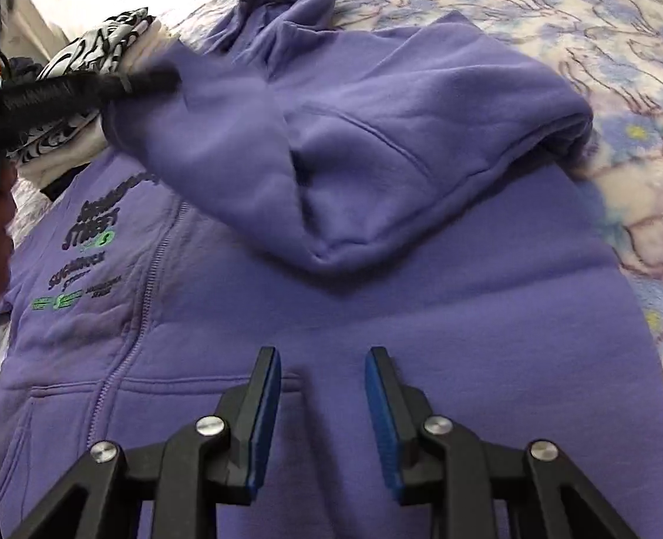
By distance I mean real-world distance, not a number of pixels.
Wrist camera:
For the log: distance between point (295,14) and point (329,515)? About 434 millimeters, straight-line.
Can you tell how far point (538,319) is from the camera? The camera is 115 millimeters from point (538,319).
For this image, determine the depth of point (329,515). About 101 millimeters from the camera.
